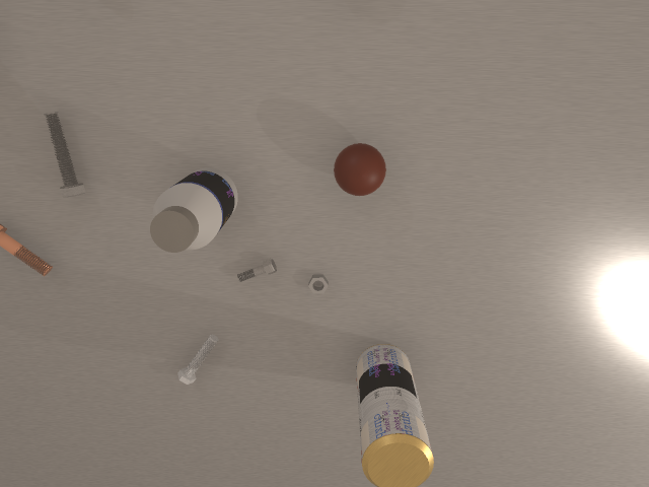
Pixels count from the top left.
| farther item, the bottle near (193, 210) vs the nut near (315, 288) | The nut. |
| farther item, the bolt near (259, 270) vs the can near (390, 420) | The bolt. |
| farther item, point (276, 279) vs the ball near (359, 169) | Point (276, 279). |
| viewer distance to point (202, 416) | 51.2 centimeters. |
